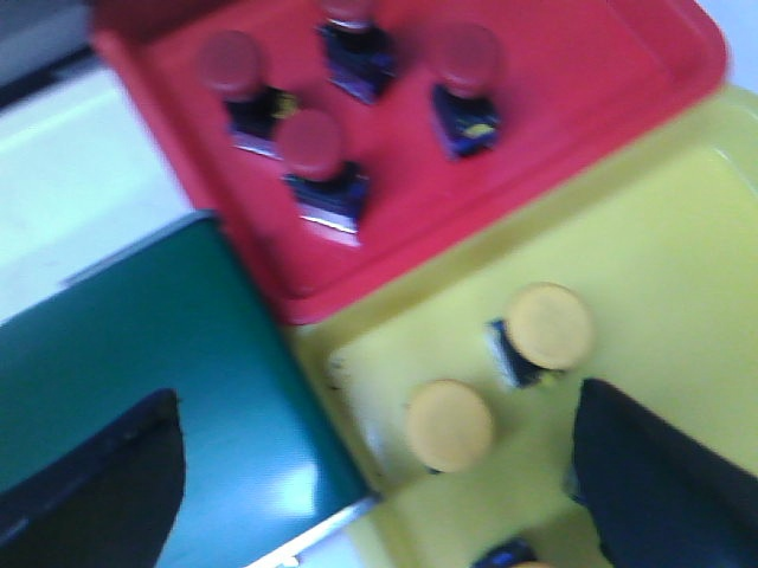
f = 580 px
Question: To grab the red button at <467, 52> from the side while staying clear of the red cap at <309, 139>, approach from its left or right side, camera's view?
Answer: Right

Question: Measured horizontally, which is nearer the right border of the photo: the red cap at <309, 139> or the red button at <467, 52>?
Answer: The red button

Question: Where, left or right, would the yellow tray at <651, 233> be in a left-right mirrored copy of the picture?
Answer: Left

